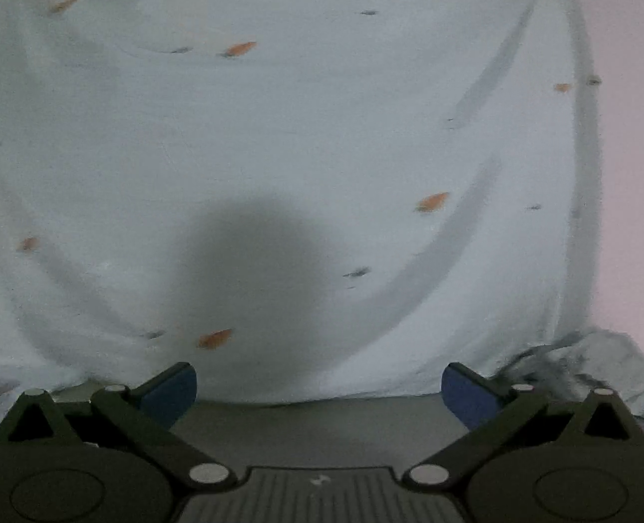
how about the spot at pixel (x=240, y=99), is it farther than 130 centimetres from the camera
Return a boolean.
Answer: false
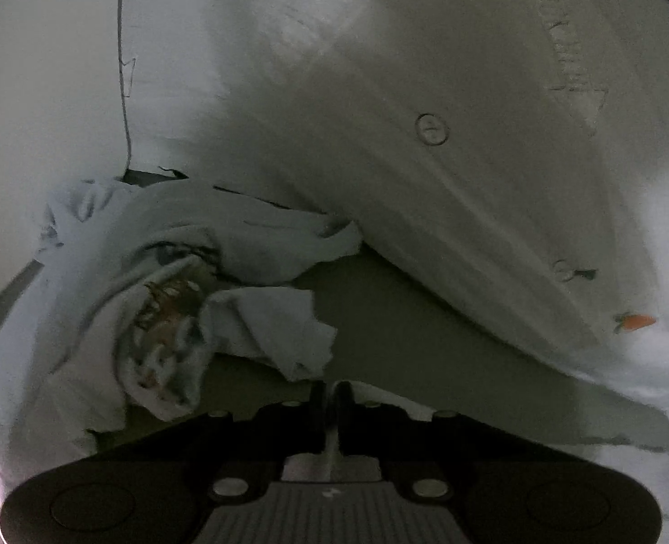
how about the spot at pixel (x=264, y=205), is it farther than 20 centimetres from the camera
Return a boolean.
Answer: true
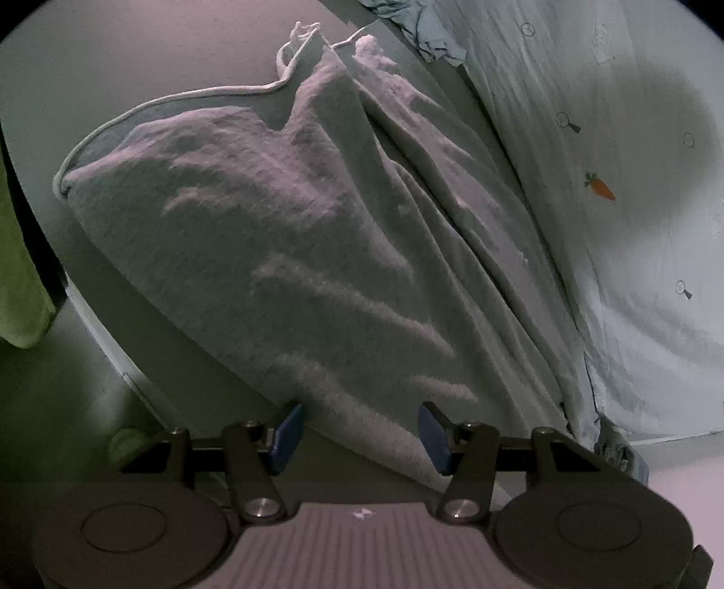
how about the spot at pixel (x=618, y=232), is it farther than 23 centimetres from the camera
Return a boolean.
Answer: true
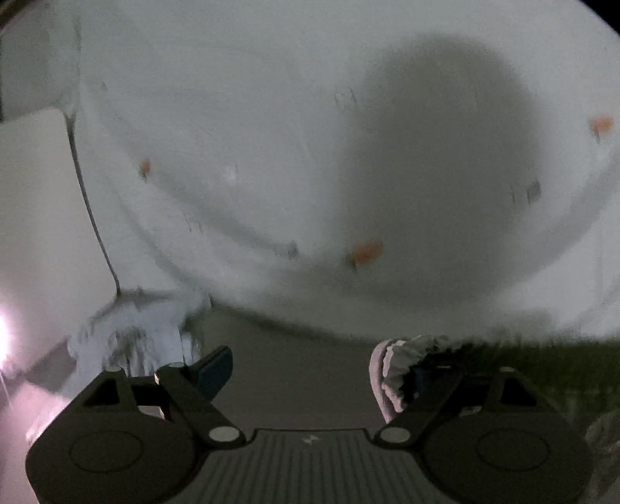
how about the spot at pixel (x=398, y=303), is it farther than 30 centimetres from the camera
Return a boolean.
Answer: true
